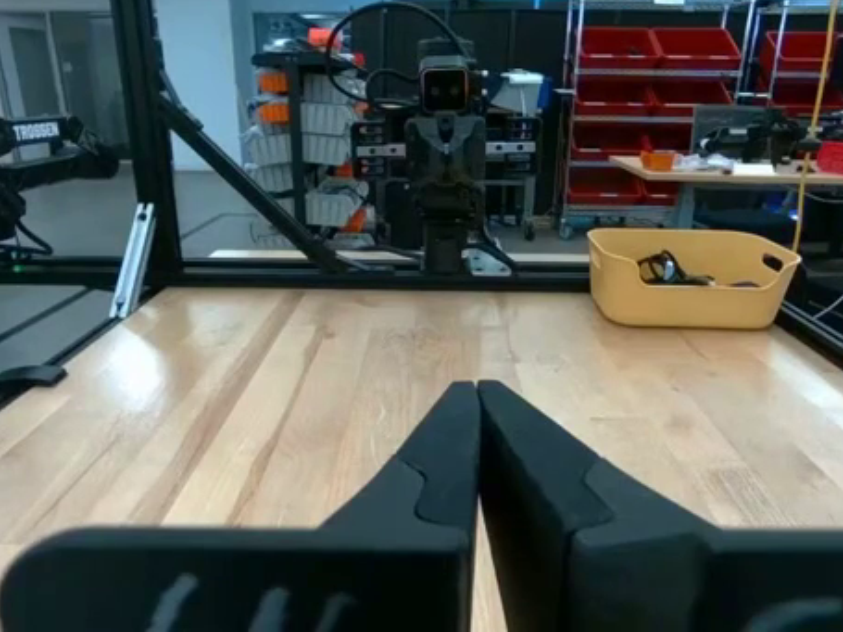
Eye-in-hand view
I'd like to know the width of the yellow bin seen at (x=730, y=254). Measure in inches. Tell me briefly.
Looks like 7.7 inches.
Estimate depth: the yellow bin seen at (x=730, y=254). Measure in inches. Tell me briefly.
About 27.5 inches from the camera.
